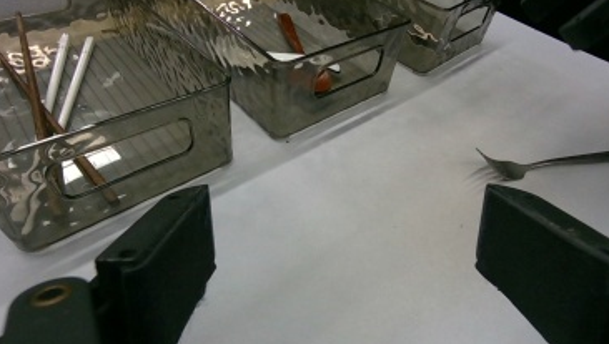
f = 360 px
Q: Does the camera see pixel x=25, y=258 at a greater distance than the fork at x=548, y=160?
A: Yes
B: No
A: B
Q: What's the length of the vector from the fork at x=548, y=160 to pixel x=25, y=258?
A: 41.9 centimetres
B: 22.9 centimetres
A: A
Q: Checking: how far is pixel x=85, y=2 from my camera right now?
A: 38.5 centimetres
B: 56.0 centimetres
A: A
Q: how far away is pixel x=563, y=135 from pixel x=79, y=80
A: 47.6 centimetres
B: 102.2 centimetres
C: 219.1 centimetres
A: A
